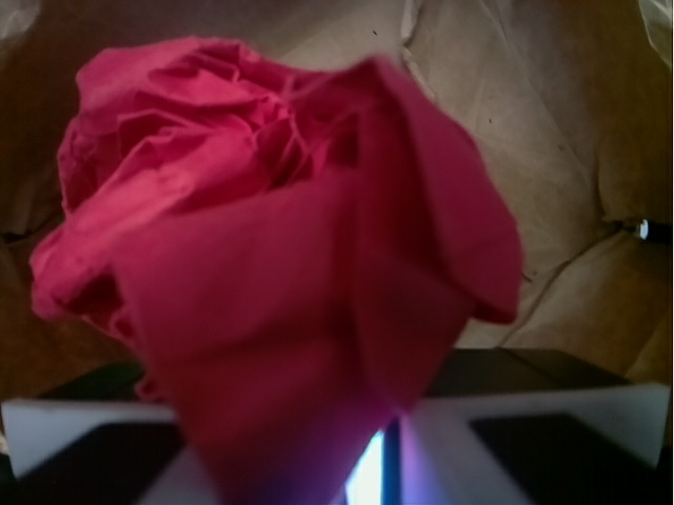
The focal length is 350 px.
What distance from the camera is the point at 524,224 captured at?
0.511ft

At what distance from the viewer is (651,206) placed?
130mm

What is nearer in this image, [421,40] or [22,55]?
[22,55]

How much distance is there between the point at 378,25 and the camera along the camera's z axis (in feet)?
0.494

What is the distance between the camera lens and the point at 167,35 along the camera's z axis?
138mm

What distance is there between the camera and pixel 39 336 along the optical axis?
0.474 ft

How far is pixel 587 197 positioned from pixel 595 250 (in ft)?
0.084

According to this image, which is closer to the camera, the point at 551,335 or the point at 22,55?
the point at 22,55

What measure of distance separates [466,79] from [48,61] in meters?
0.164

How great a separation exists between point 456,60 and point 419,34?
20 mm

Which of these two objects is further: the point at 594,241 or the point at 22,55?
the point at 594,241

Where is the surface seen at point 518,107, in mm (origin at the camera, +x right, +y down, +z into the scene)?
(90, -68, 152)

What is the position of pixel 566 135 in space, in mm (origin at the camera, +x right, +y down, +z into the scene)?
(115, -57, 154)

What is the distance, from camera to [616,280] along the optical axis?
14.7 centimetres

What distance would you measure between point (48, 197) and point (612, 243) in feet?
0.848

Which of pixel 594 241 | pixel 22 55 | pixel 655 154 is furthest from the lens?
pixel 594 241

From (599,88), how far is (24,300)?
26.7cm

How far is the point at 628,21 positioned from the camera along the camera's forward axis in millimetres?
114

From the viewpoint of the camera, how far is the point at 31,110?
11.6 centimetres

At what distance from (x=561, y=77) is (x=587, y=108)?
0.061 ft

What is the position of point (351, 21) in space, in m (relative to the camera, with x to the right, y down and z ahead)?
(0.014, -0.106, 0.151)

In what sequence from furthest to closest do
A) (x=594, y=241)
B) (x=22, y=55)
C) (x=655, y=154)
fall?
(x=594, y=241)
(x=655, y=154)
(x=22, y=55)

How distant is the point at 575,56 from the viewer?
0.462 feet
